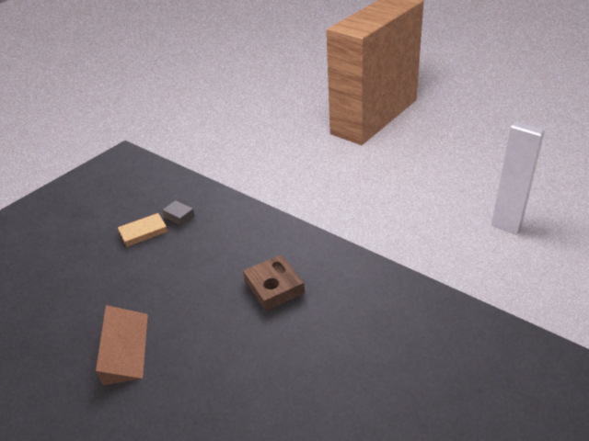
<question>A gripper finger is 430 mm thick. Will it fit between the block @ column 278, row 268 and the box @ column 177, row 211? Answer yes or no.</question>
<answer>No.</answer>
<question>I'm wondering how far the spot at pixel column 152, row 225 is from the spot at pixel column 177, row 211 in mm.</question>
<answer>57 mm.</answer>
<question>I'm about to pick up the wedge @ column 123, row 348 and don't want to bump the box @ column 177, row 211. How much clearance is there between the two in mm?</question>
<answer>238 mm.</answer>
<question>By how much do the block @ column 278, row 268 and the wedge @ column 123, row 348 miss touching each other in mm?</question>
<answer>179 mm.</answer>
